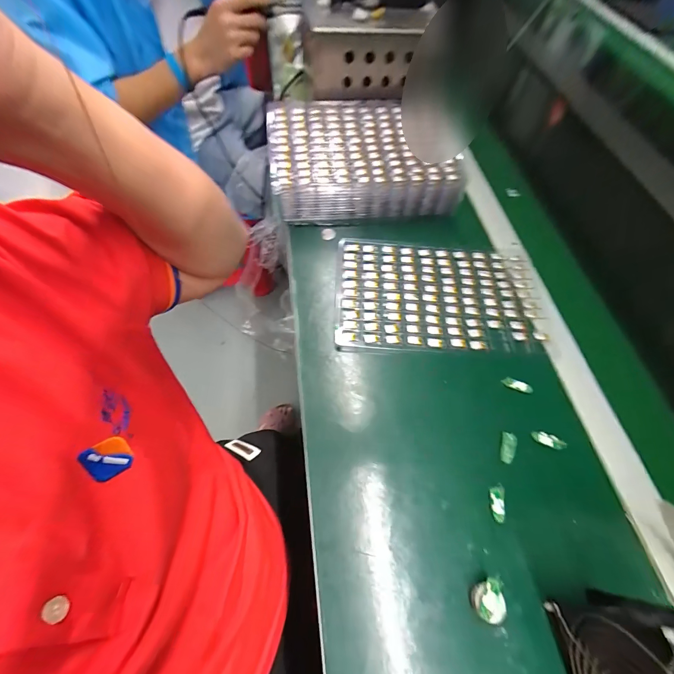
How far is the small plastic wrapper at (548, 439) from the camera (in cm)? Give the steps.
Edges: (531, 434), (566, 446)
Real size ≈ 3.9 cm
Apparent size = √((566 - 531)² + (446 - 434)²) = 37 px
Focal length ≈ 330 px
Distance = focal length · real size / apparent size = 330 · 3.9 / 37 = 34.8 cm
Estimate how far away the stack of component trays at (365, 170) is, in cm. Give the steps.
Edges: (269, 165), (458, 160)
Real size ≈ 27.8 cm
Apparent size = √((458 - 269)² + (165 - 160)²) = 189 px
Distance = focal length · real size / apparent size = 330 · 27.8 / 189 = 48.5 cm
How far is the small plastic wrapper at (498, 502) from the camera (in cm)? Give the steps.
Edges: (496, 485), (498, 523)
Real size ≈ 3.6 cm
Apparent size = √((498 - 496)² + (523 - 485)²) = 38 px
Distance = focal length · real size / apparent size = 330 · 3.6 / 38 = 31.3 cm
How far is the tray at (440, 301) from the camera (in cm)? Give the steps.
Edges: (335, 296), (534, 300)
Real size ≈ 25.9 cm
Apparent size = √((534 - 335)² + (300 - 296)²) = 199 px
Distance = focal length · real size / apparent size = 330 · 25.9 / 199 = 42.9 cm
